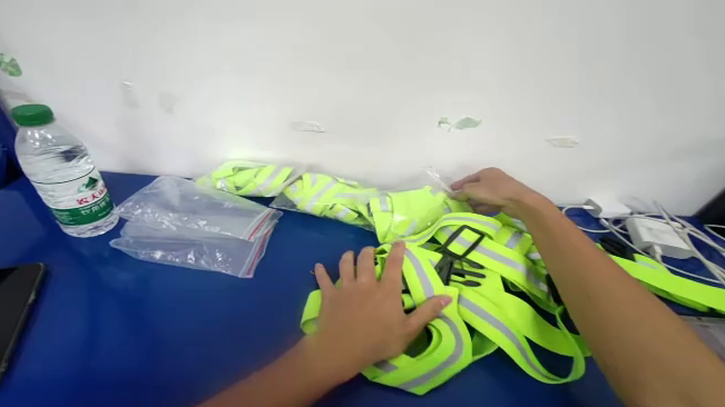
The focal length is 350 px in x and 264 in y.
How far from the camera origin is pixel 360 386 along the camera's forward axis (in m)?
0.346

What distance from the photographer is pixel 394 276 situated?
38.7cm

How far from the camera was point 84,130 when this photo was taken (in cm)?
50.6

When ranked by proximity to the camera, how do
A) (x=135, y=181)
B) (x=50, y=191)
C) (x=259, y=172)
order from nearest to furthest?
(x=50, y=191)
(x=259, y=172)
(x=135, y=181)

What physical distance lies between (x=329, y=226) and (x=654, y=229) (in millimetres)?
465

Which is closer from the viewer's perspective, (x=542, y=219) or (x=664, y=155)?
(x=542, y=219)

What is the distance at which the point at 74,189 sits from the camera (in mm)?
367

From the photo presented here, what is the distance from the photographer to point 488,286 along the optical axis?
414 millimetres

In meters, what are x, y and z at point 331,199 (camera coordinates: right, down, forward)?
(-0.046, -0.009, 0.501)

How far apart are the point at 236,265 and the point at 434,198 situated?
279 millimetres

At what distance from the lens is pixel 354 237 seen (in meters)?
0.521

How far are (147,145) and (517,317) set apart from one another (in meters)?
0.588

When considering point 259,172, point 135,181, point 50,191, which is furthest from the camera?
point 135,181

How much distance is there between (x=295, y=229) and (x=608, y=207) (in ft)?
1.630

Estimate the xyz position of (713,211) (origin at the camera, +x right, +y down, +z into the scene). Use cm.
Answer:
(56.9, 0.9, 64.5)

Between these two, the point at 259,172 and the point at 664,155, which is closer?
the point at 259,172

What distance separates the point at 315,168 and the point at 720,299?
52.6 cm

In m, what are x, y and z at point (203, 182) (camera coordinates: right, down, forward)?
(-0.236, -0.040, 0.497)

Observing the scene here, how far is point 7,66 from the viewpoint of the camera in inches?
16.20

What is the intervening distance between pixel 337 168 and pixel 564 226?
31.2cm

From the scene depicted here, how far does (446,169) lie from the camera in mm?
571

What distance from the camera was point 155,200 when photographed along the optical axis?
446 millimetres
